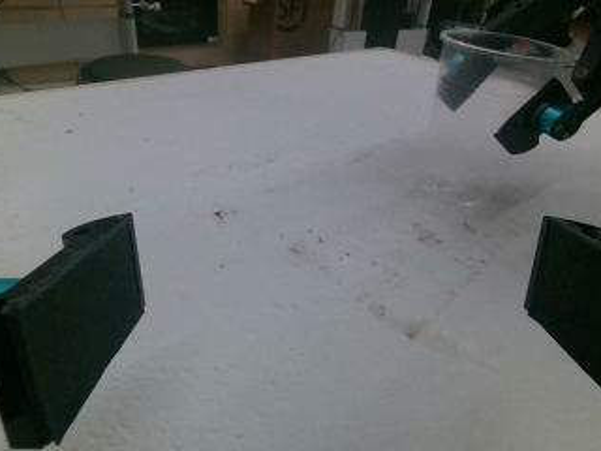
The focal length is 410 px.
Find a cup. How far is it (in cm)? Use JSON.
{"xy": [500, 66], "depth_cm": 22.1}
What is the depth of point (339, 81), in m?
0.472
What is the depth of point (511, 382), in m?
0.156
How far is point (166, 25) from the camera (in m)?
2.432
